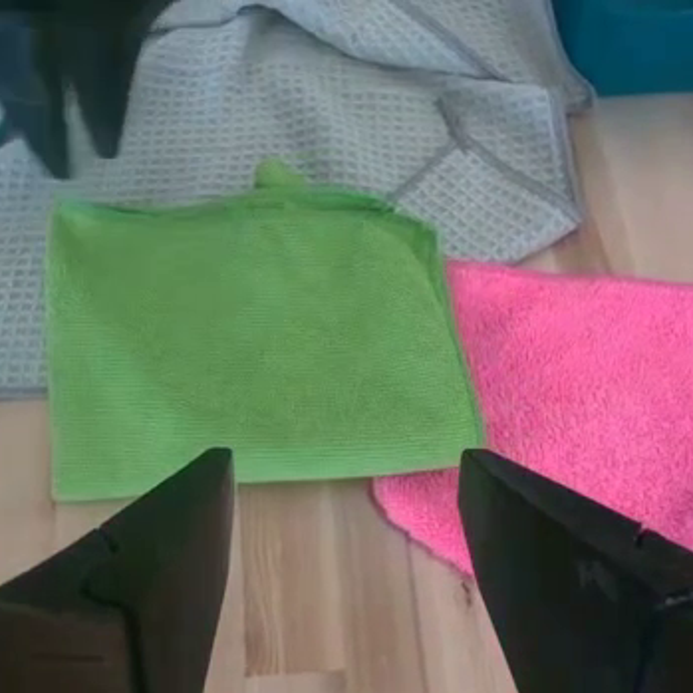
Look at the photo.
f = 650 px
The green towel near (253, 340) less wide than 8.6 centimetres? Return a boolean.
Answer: false
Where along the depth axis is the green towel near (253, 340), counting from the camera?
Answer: In this image, the depth of the green towel near (253, 340) is roughly 30.6 centimetres.
